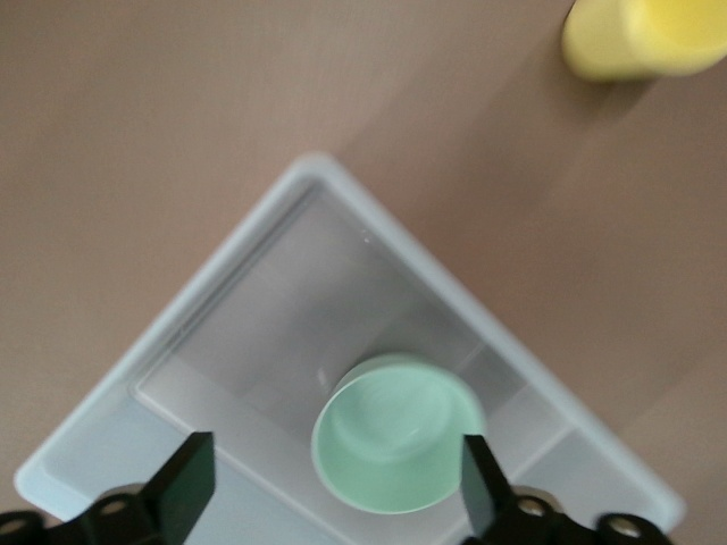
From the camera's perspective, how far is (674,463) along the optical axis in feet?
1.268

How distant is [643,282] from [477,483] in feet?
0.939

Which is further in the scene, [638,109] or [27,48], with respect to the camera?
[638,109]

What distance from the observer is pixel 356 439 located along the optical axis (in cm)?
35.7

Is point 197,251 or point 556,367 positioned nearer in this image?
point 197,251

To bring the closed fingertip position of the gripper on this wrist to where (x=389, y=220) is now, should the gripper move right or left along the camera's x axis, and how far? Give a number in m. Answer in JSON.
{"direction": "right", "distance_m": 0.026}

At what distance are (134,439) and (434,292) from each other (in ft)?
0.867

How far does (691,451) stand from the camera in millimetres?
384

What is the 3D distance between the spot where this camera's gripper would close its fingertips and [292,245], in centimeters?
17.8

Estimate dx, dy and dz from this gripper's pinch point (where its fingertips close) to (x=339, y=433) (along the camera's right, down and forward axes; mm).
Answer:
(-12, 63, 188)

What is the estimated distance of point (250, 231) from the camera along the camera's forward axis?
0.309 metres

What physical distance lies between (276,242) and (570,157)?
21.7 cm

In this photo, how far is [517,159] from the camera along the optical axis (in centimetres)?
30.7

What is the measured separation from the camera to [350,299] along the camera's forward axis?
32.9 cm

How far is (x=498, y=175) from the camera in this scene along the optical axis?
0.309 m

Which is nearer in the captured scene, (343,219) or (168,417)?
(343,219)

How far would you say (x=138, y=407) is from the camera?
13.41 inches

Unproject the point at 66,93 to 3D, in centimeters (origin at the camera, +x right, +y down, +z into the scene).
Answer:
(-19.1, -11.7, 27.7)

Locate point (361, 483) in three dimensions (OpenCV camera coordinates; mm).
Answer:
(-4, 159, 339)

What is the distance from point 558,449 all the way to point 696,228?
209 mm

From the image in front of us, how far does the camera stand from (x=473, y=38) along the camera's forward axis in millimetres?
280

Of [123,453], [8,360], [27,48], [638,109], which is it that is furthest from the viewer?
[123,453]

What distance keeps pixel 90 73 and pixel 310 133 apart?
14.1 cm

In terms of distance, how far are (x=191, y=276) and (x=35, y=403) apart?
0.533ft

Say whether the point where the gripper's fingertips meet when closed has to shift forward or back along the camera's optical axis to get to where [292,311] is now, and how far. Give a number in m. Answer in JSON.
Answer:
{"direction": "forward", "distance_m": 0.164}

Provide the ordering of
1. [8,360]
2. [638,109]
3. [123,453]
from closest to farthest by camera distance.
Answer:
[638,109] → [8,360] → [123,453]

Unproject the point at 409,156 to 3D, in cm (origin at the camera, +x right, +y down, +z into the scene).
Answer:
(2.9, -8.3, 30.0)
